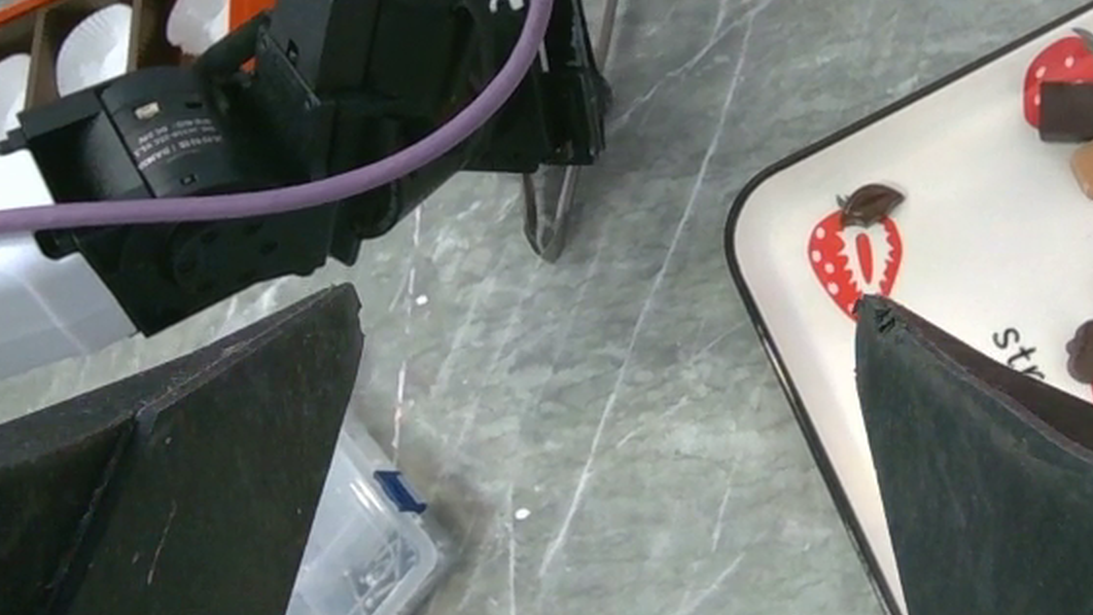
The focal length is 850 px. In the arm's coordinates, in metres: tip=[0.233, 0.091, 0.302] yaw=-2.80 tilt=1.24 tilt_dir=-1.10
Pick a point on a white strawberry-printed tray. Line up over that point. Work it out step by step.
White strawberry-printed tray: at (996, 250)
Spot straight below the gripper: (842, 434)
Gap right in the picture ≈ 0.080 m
Gap up in the picture ≈ 0.083 m
Picture right, in the arm's axes = (cos(yaw), sin(yaw)) = (cos(-2.80), sin(-2.80)) = (-0.942, -0.335)
Picture up, in the arm's axes = (-sin(yaw), cos(yaw)) = (0.335, -0.942)
Move = gap right × picture right + gap up × picture up = 0.080 × (-0.942, -0.335) + 0.083 × (0.335, -0.942) = (-0.048, -0.105) m
Target = tip + move = (0.233, 0.091) + (-0.048, -0.105) = (0.185, -0.014) m
Distance to move = √((-0.048)² + (-0.105)²) = 0.115 m
Already lined up (within 0.02 m)? 0.115 ≥ 0.02, so no
